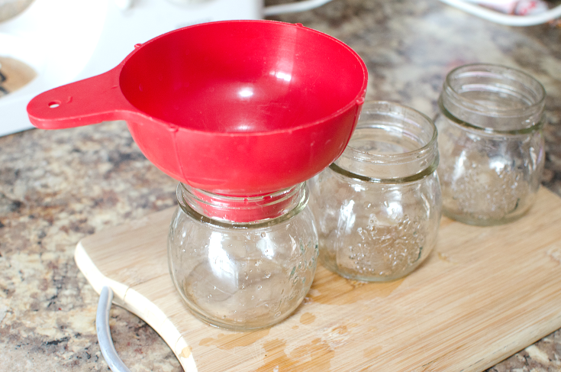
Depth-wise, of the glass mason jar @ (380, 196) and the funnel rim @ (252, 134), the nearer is the funnel rim.
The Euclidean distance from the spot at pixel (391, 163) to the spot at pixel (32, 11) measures 0.34m.
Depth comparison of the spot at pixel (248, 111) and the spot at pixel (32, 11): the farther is the spot at pixel (32, 11).
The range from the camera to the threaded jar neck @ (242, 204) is 0.43m.
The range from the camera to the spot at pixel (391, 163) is 0.47m.
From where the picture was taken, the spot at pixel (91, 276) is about 0.52m away.
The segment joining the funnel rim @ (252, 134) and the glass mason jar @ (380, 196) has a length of 0.15m.
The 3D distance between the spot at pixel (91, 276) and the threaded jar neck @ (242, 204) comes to 0.14m.
